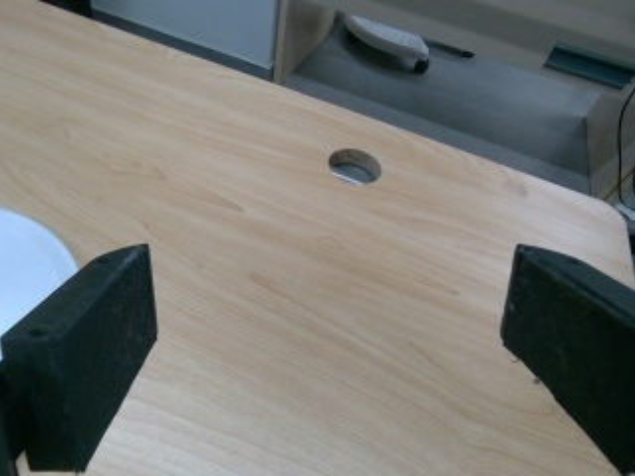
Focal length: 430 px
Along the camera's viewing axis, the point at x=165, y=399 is 9in out.
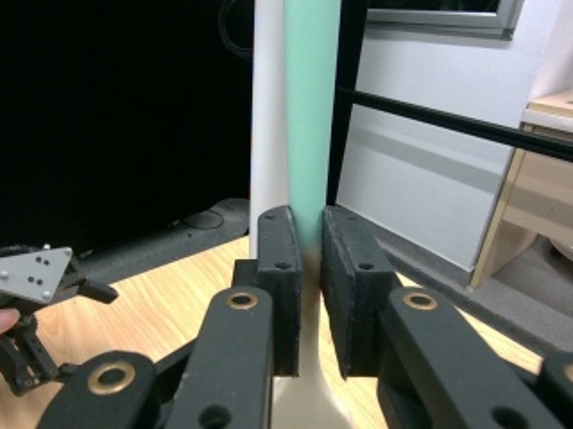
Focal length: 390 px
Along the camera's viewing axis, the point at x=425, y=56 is 56in out.
